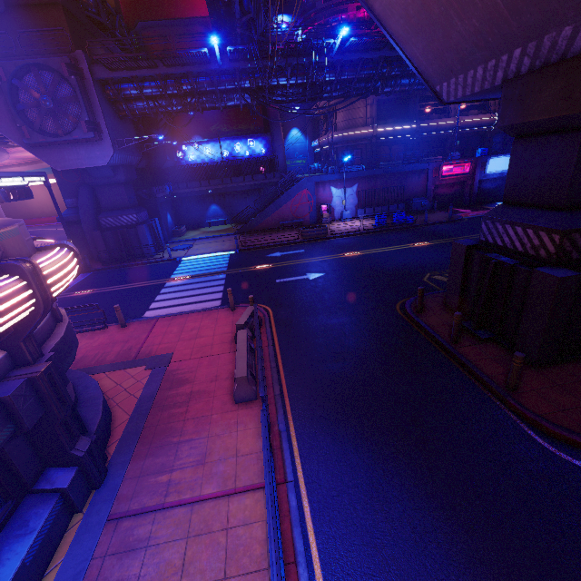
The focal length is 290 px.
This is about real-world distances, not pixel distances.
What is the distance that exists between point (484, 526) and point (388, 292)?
9.84 metres

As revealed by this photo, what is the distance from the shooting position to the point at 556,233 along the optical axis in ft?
24.6

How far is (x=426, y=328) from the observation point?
412 inches

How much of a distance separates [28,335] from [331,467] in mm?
6499

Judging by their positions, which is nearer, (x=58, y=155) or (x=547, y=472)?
(x=547, y=472)

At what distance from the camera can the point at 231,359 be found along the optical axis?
992 centimetres

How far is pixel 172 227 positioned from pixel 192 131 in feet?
47.1

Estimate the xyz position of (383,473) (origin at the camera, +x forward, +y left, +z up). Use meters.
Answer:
(6.04, -1.94, -3.81)

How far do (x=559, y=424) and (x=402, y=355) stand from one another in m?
3.92

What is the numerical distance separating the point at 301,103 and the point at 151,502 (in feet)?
81.8

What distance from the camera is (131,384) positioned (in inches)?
364

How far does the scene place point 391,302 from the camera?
12.9m

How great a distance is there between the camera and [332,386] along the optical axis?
28.0 feet

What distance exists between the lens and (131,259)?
24.0 metres

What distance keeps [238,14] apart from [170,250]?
56.5ft

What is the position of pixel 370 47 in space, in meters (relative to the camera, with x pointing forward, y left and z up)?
(19.59, -5.42, 16.38)

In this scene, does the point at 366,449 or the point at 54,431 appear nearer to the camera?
the point at 54,431

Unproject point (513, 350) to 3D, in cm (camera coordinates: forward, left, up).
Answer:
(875, -671, -182)

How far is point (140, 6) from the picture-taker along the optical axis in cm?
3212

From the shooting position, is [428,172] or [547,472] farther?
[428,172]

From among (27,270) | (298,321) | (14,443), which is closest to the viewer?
(27,270)

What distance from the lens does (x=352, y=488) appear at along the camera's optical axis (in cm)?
582

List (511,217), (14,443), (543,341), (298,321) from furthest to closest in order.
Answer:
(298,321) → (511,217) → (543,341) → (14,443)
